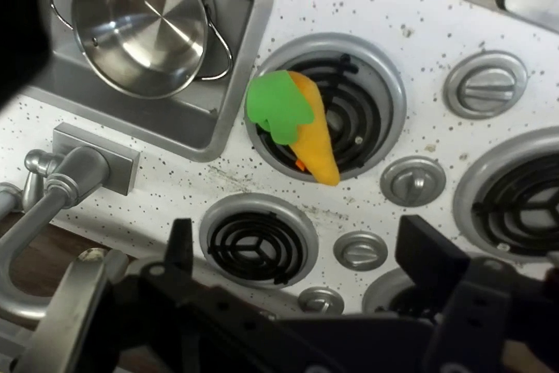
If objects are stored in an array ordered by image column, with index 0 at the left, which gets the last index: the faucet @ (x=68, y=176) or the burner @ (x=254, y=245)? the burner
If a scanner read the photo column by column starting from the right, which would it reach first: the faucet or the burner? the burner
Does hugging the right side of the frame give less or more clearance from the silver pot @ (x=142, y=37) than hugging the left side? more
